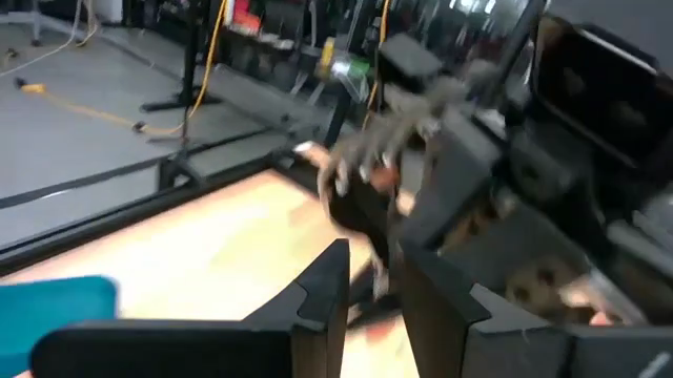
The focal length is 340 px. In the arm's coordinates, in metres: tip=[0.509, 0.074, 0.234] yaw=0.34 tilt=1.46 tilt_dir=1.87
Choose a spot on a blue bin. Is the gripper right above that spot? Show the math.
Blue bin: at (43, 305)
Spot straight below the gripper: below the image
Offset right in the image ≈ -0.178 m
Offset up in the image ≈ 0.095 m
Image right, in the arm's axes = (cos(yaw), sin(yaw)) = (cos(0.34), sin(0.34)) = (0.943, 0.333)
Image up, in the arm's axes = (-sin(yaw), cos(yaw)) = (-0.333, 0.943)
Move = offset right × image right + offset up × image up = -0.178 × (0.943, 0.333) + 0.095 × (-0.333, 0.943) = (-0.199, 0.030) m
Target = tip + move = (0.509, 0.074) + (-0.199, 0.030) = (0.310, 0.104) m
Distance to move = √((-0.199)² + 0.030²) = 0.201 m
Lined up (within 0.02 m)? 0.201 ≥ 0.02, so no
